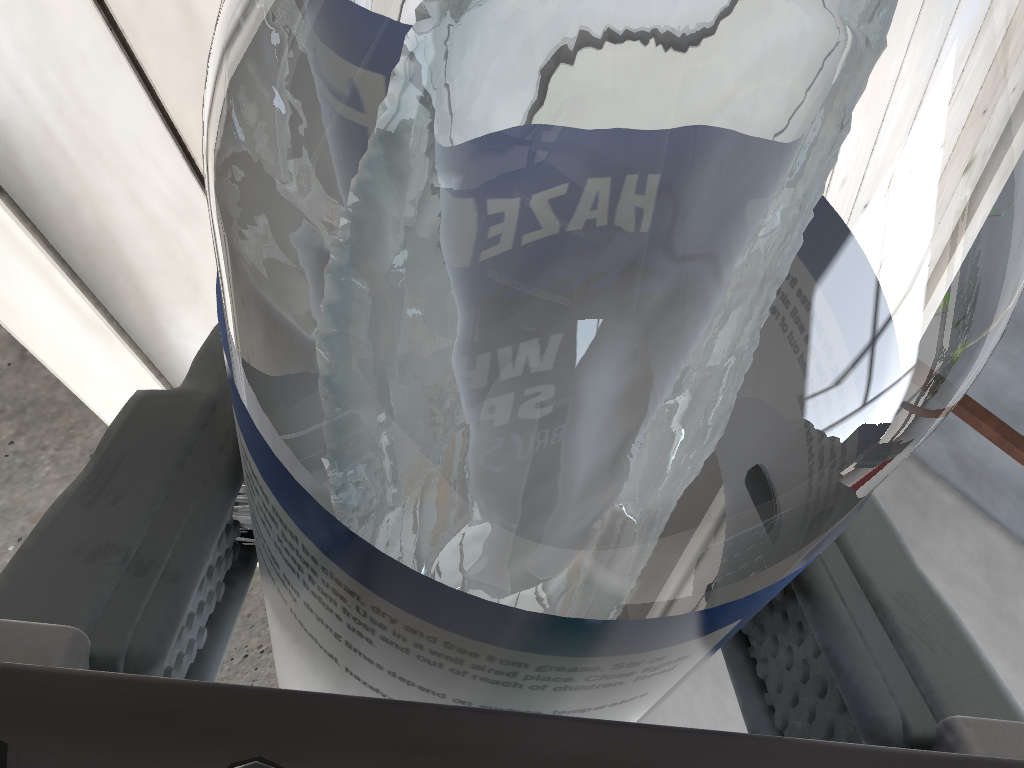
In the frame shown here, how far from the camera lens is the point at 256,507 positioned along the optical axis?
95 mm

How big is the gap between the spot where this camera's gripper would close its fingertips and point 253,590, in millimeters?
1567

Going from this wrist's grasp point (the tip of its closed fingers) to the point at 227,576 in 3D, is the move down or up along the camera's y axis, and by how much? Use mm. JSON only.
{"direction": "down", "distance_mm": 21}

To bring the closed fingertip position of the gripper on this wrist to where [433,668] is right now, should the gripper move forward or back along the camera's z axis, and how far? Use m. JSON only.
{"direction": "back", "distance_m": 0.067}

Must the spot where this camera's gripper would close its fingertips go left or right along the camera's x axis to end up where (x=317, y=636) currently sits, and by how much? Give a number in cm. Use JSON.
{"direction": "left", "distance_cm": 2.0}

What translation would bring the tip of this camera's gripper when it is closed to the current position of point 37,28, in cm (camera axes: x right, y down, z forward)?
(-14.2, -11.4, 11.3)

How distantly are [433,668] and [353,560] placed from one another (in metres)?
0.018

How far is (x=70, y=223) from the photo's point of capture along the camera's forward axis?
1.036ft

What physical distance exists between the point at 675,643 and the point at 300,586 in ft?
0.131

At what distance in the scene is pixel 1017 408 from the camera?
2.739 m

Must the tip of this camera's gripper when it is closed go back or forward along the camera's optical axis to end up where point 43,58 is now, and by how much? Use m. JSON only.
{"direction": "forward", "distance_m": 0.120}

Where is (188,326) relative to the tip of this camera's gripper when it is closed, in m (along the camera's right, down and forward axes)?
(-0.141, -0.031, 0.232)

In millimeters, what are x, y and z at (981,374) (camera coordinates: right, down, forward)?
(1493, -30, 2776)

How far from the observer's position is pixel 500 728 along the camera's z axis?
0.064m

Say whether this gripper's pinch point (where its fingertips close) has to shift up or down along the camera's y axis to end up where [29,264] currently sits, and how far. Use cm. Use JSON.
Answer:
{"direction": "up", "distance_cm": 4.6}

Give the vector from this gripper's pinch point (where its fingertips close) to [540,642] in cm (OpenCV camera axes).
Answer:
(0.5, 1.7, -7.8)

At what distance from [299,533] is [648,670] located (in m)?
0.036

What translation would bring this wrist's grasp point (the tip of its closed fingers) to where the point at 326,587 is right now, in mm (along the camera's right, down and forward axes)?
(-16, 14, -68)

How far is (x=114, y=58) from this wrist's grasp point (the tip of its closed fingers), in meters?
0.217

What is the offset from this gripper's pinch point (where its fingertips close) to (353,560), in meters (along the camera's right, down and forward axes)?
(-0.012, 0.010, -0.077)
